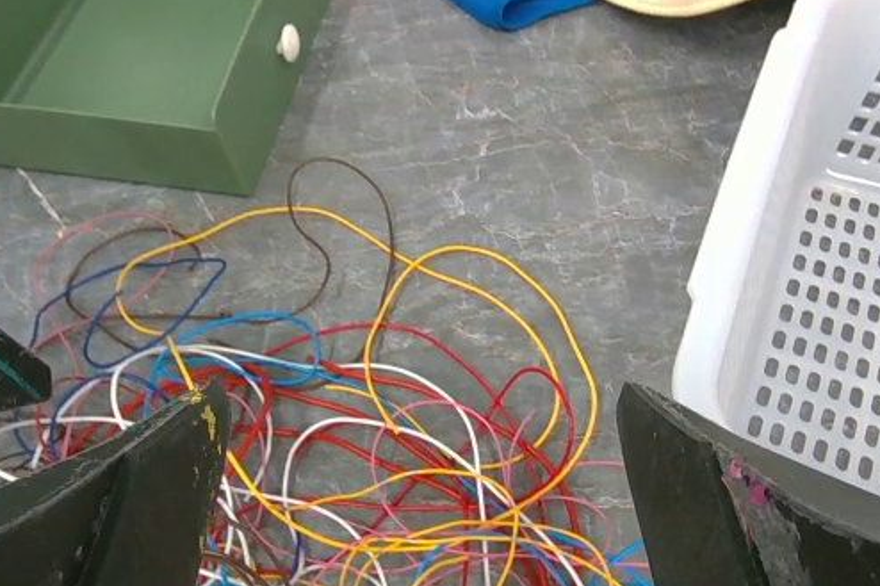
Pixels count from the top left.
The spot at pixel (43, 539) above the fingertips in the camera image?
no
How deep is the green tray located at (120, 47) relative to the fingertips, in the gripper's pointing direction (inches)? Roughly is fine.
14 in
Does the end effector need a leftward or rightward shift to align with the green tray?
left
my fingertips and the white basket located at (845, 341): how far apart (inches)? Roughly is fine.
11 in
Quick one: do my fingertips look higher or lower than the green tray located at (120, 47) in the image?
lower
